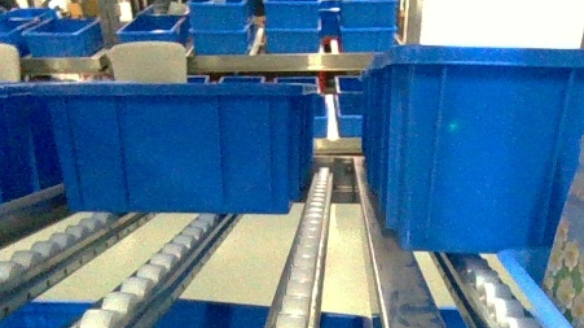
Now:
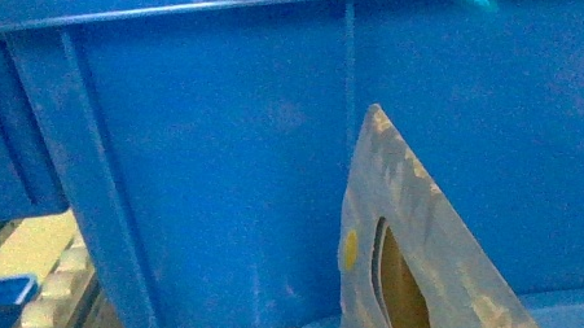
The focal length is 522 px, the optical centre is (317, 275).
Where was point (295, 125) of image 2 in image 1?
[534, 127]
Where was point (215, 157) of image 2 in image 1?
[489, 139]
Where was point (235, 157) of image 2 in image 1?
[498, 140]
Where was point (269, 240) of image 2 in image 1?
[502, 191]
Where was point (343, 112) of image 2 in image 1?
[559, 123]
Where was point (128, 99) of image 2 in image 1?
[458, 103]
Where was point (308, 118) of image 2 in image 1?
[541, 124]
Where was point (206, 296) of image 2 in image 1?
[456, 223]
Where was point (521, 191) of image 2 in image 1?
out of view
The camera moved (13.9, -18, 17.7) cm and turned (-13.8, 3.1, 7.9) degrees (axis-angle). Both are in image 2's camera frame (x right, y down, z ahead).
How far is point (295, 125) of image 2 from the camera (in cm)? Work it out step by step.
In image 1: (534, 127)
Lens distortion: small
Without the rotation = (534, 127) rotated by (13.8, -3.1, -7.9) degrees = (490, -47)
Parallax in x = 490 − 295 = 195 px
Pixels from centre = 490 − 317 = 173 px
Depth = (focal length × move right − pixels from centre × move ahead) ÷ parallax = (522 × 13.9 − 173 × 17.7) ÷ 195 = (7255.8 − 3062.1) ÷ 195 = 4193.7 ÷ 195 = 21.5 cm
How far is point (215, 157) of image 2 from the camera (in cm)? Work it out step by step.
In image 1: (489, 139)
Lens distortion: small
Without the rotation = (489, 139) rotated by (13.8, -3.1, -7.9) degrees = (443, -27)
Parallax in x = 443 − 215 = 228 px
Pixels from centre = 443 − 317 = 126 px
Depth = (focal length × move right − pixels from centre × move ahead) ÷ parallax = (522 × 13.9 − 126 × 17.7) ÷ 228 = (7255.8 − 2230.2) ÷ 228 = 5025.6 ÷ 228 = 22.0 cm
